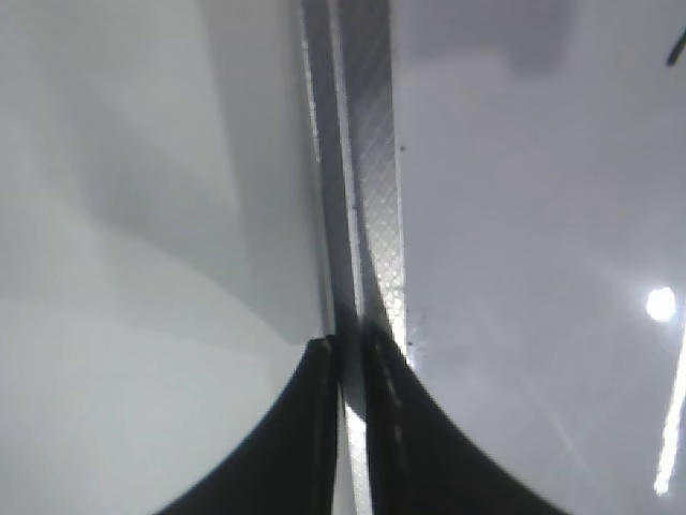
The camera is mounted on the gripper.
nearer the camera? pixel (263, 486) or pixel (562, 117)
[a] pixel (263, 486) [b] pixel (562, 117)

a

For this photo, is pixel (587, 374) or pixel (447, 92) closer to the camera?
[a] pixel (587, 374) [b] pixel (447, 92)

b

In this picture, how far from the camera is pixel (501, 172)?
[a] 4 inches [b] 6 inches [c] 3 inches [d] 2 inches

b

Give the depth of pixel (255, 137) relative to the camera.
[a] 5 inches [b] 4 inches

a

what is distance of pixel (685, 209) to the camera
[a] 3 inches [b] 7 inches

b

